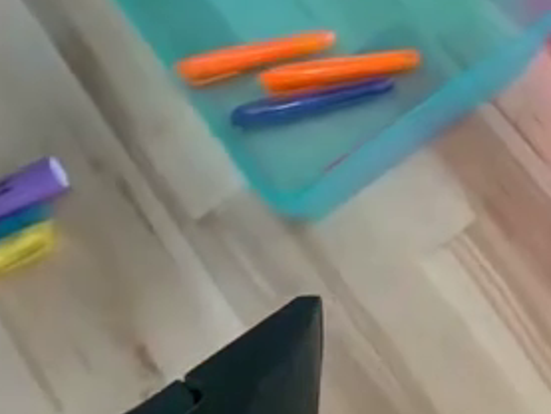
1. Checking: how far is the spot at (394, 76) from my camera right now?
around 35 cm
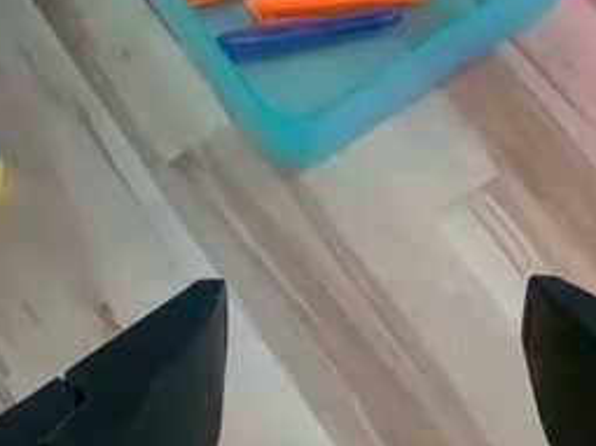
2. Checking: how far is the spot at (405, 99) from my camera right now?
around 33 cm
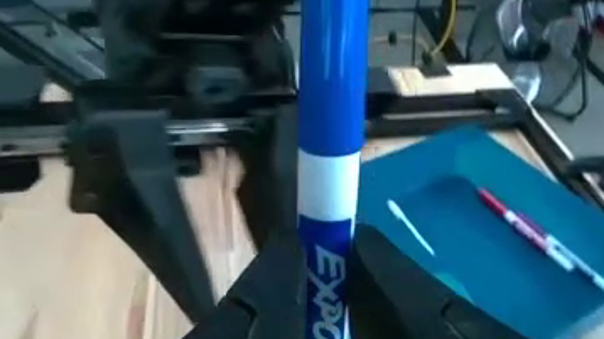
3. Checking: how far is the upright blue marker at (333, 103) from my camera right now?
around 8 cm
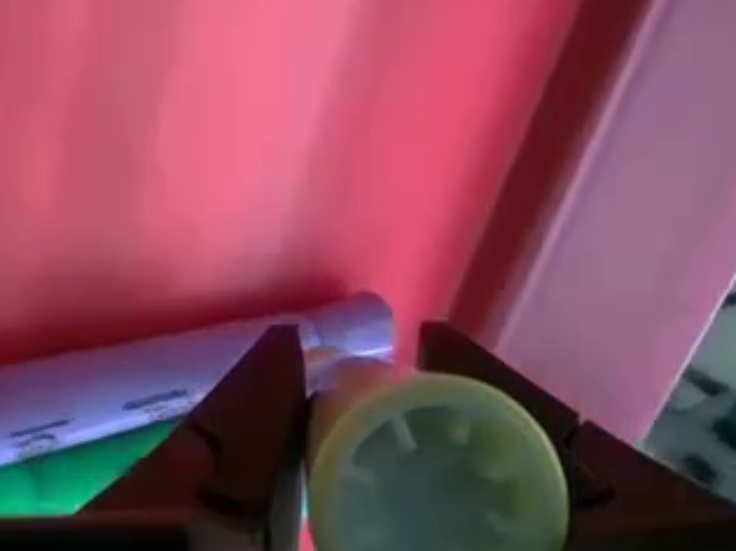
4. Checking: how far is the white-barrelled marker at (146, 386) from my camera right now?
around 15 cm
